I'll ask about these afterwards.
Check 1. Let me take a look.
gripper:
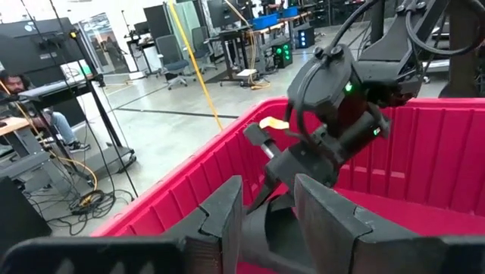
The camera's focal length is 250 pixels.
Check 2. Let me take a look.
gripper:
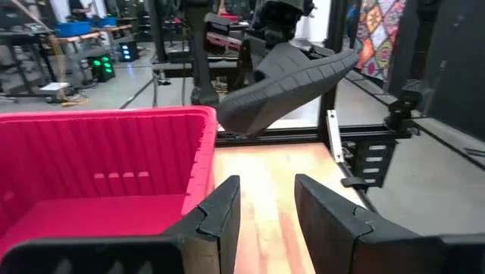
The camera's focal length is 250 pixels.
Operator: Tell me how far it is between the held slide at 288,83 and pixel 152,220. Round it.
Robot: 38 centimeters
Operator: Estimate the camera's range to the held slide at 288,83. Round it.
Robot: 27 centimeters
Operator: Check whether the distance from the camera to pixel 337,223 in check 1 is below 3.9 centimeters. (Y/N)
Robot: N
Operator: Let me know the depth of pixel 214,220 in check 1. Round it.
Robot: 6 centimeters
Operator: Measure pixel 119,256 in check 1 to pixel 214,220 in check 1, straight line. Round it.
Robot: 3 centimeters
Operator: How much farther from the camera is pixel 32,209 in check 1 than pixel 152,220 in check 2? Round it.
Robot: 154 centimeters
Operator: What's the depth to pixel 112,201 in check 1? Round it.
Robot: 218 centimeters
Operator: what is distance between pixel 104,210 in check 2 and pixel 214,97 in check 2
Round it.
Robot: 39 centimeters
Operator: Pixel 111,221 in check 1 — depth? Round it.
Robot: 27 centimeters
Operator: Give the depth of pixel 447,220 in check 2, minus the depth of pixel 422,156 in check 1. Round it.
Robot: 113 centimeters
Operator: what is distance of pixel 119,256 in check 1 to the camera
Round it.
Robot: 4 centimeters
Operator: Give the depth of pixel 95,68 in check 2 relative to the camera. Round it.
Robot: 426 centimeters
